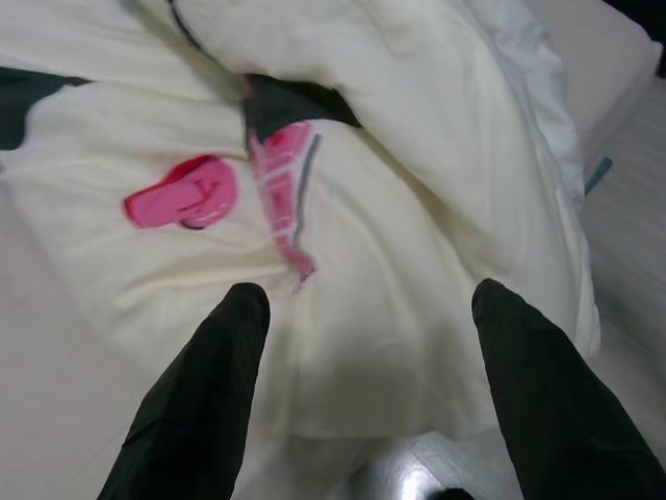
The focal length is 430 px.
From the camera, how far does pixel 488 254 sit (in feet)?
0.57

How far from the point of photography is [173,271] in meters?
0.23

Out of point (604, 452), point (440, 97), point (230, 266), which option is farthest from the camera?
point (230, 266)

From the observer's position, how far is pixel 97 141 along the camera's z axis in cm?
27.9

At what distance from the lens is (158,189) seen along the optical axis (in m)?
0.25

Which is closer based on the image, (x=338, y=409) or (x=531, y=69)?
(x=338, y=409)

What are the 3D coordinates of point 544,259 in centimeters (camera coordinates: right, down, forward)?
(8.7, 0.4, 17.5)

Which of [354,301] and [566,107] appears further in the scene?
[566,107]

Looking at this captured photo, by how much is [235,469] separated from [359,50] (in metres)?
0.16

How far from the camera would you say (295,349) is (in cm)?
19.0

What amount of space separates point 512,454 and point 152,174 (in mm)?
246

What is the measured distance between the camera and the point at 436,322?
18.0 cm

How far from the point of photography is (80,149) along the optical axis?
0.28 m

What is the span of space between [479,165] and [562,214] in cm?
5.4

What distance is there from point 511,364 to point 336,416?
129mm

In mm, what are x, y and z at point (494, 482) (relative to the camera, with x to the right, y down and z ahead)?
(235, 340, 618)

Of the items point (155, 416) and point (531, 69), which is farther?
point (531, 69)

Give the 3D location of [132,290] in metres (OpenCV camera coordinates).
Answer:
(-0.108, 0.021, 0.226)

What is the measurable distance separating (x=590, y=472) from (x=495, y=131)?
0.454ft

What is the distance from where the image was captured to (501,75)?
0.564 ft

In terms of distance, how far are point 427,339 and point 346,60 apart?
12.3 cm

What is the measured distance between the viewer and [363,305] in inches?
7.20

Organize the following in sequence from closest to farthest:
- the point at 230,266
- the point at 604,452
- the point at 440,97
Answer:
the point at 604,452
the point at 440,97
the point at 230,266
